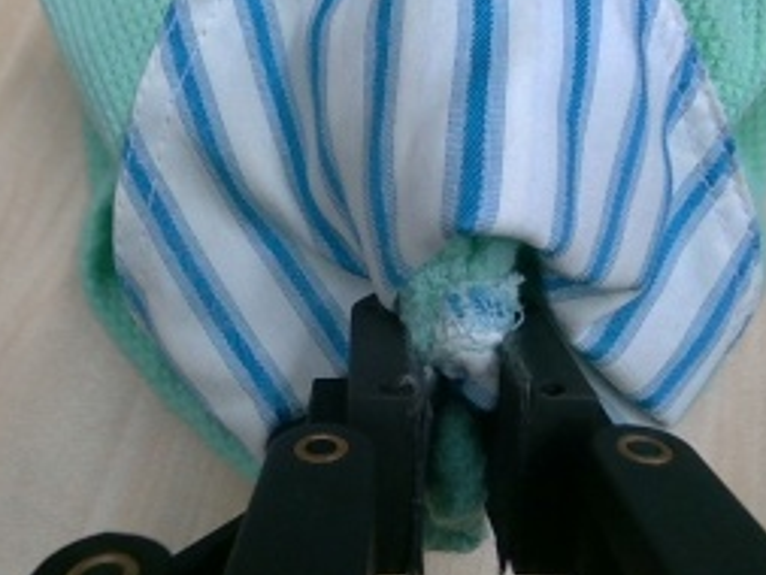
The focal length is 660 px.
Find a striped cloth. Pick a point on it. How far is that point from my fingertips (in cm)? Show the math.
Where the fingertips would meet: pixel (440, 346), depth ≈ 11.4 cm
Striped cloth: pixel (413, 95), depth ≈ 7.9 cm
Forward = object depth - fingertip depth = 7.9 - 11.4 = -3.5 cm
Right of the fingertips ≈ -0.6 cm
Down from the fingertips ≈ -3.3 cm
Total distance = √(forward² + right² + down²) = √((-3.5)² + (-0.6)² + (-3.3)²) = 4.8 cm
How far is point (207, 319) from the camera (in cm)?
9.9
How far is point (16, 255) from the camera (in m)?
0.142
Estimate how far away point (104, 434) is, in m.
0.134
